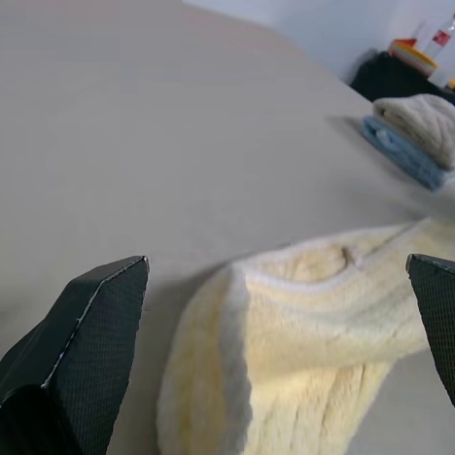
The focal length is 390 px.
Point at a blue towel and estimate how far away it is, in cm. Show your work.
Location: (413, 160)
Edge pixels: (363, 123), (443, 183)
Span in the image = √((443 - 363)² + (183 - 123)²) = 100 px
Actual span ≈ 15.4 cm
Depth = focal length · actual span / span in the image = 390 · 15.4 / 100 = 60.1 cm
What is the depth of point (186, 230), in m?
0.253
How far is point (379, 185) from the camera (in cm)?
48.5
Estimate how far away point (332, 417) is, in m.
0.183
